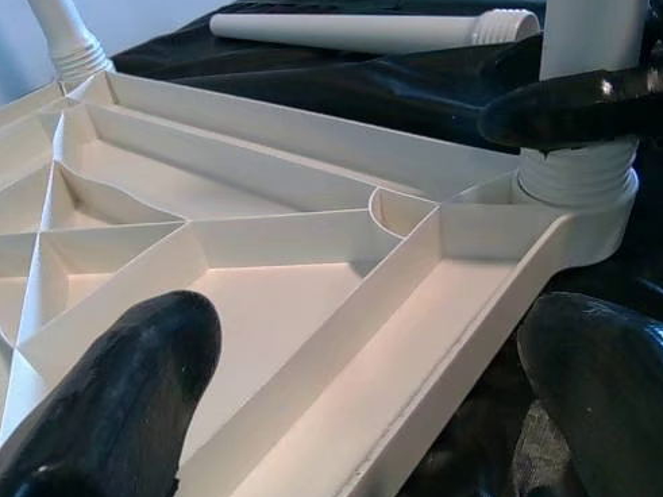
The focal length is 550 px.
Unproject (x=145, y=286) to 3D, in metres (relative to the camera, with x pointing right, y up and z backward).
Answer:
(-0.079, -0.016, -0.234)

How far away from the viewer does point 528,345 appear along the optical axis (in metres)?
0.100

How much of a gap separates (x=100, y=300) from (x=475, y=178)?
6.57 inches

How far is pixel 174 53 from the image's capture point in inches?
22.33

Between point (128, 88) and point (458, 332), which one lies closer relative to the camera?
point (458, 332)

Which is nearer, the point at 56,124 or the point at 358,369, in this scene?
the point at 358,369

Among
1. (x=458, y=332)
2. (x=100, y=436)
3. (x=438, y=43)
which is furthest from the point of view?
(x=438, y=43)

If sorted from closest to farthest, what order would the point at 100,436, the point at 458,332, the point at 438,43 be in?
the point at 100,436 < the point at 458,332 < the point at 438,43

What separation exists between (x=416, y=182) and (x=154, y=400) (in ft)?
0.711

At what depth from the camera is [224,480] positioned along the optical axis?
0.536 ft

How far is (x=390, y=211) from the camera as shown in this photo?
24.8 cm

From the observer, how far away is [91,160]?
41.3 centimetres

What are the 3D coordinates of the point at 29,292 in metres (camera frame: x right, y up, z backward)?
(-0.132, -0.019, -0.239)

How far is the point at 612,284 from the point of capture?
21.7 cm

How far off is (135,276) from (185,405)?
0.154m

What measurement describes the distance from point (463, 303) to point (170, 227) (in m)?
0.141

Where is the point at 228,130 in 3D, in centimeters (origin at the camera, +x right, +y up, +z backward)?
(-6.7, 7.7, -35.9)

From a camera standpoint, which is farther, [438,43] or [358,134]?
[438,43]

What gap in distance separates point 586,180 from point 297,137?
0.161 meters

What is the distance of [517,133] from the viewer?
0.205 meters

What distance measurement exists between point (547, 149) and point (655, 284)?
0.068 metres

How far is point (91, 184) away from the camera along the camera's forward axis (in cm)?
33.0

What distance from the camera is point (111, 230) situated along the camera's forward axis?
271mm
